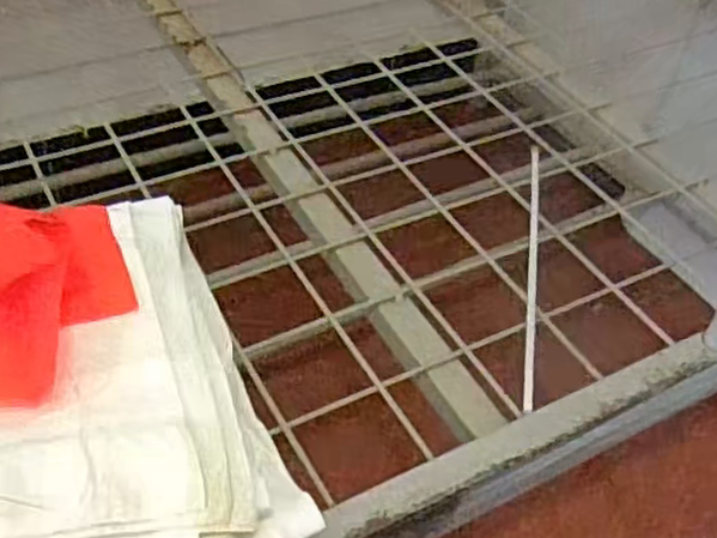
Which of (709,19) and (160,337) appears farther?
(709,19)

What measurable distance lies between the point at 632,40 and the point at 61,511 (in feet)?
3.347

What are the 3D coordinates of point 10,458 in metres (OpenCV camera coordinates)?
(-0.159, 0.086, 0.373)

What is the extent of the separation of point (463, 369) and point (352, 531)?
0.142 metres

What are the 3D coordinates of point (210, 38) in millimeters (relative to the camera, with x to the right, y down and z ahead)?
(-146, -226, 813)

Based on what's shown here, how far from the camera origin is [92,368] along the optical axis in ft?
1.406

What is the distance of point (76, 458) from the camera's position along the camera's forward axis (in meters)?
0.378

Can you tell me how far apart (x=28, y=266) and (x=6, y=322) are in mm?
36

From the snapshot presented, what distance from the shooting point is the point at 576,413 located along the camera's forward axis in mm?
487

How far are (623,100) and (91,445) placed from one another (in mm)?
983

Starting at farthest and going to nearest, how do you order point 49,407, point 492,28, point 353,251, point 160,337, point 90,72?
point 492,28
point 90,72
point 353,251
point 160,337
point 49,407

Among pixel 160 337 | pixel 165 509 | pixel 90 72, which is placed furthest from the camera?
pixel 90 72

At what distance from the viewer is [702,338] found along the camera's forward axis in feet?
1.757

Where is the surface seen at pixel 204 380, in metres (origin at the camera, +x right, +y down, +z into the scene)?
(-0.082, 0.060, 0.435)

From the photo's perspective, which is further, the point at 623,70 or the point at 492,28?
the point at 623,70

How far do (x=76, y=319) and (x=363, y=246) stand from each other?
0.767ft

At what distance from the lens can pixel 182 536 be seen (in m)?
0.366

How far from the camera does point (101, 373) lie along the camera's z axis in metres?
0.427

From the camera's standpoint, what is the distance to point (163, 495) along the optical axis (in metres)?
0.369

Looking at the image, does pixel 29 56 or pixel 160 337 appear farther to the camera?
pixel 29 56

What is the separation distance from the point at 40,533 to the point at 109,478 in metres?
0.037

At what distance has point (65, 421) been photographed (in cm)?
39.6

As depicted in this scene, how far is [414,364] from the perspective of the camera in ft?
1.734
